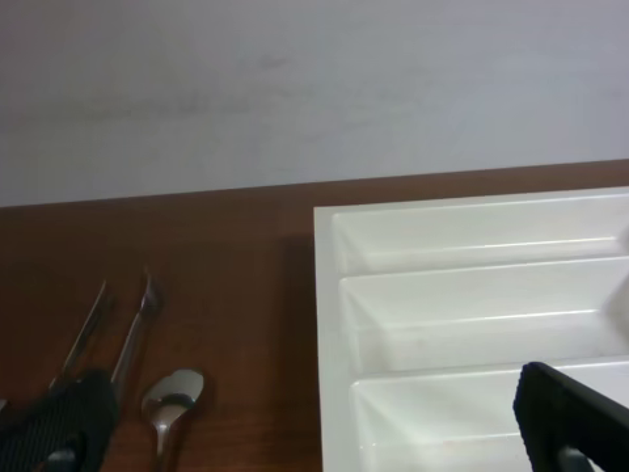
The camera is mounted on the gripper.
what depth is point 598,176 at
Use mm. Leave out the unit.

578

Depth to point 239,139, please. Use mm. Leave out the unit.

601

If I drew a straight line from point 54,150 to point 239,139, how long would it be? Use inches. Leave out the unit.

10.4

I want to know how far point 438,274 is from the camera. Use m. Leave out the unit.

0.336

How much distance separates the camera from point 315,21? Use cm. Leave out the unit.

53.6

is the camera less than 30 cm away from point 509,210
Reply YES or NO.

NO

